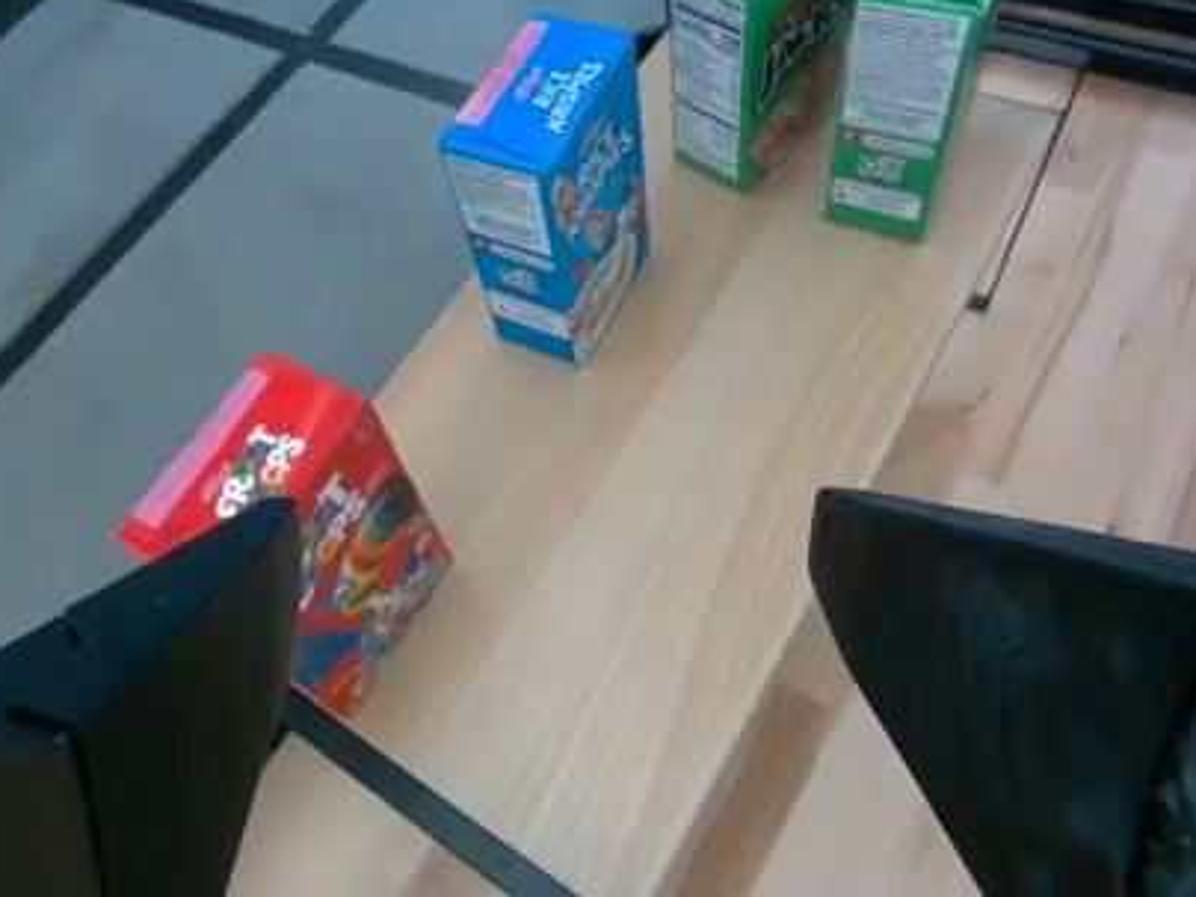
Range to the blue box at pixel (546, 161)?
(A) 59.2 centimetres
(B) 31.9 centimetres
(B)
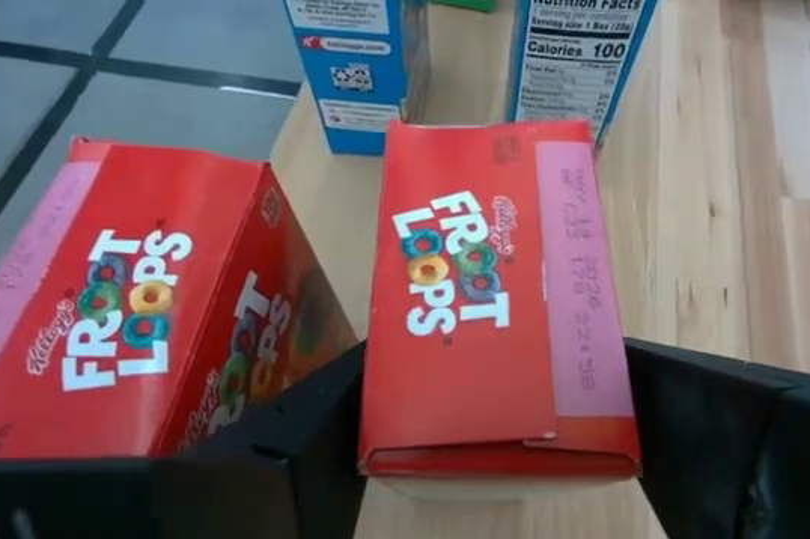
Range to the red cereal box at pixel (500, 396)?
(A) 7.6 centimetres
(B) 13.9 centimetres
(A)
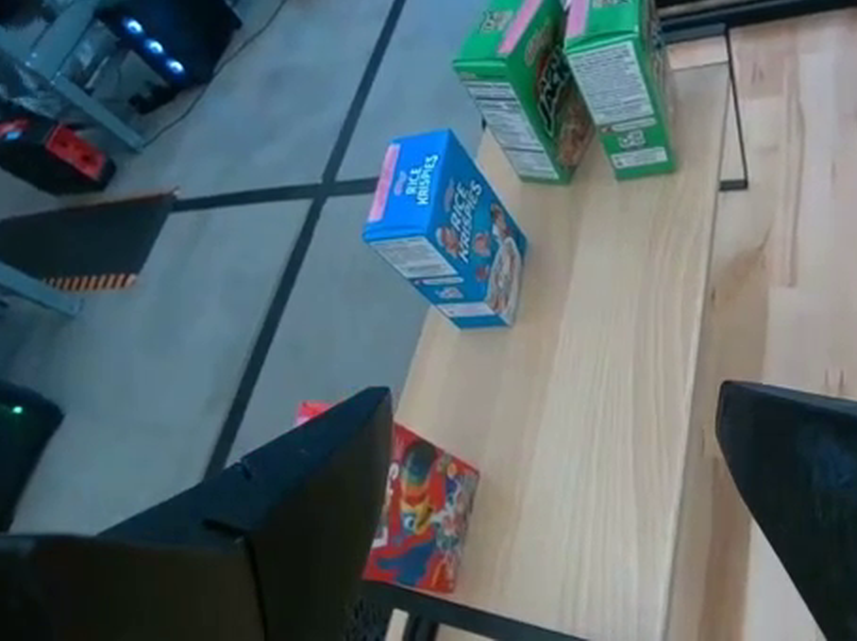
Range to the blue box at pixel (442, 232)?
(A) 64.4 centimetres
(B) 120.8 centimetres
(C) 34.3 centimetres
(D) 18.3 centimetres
(C)
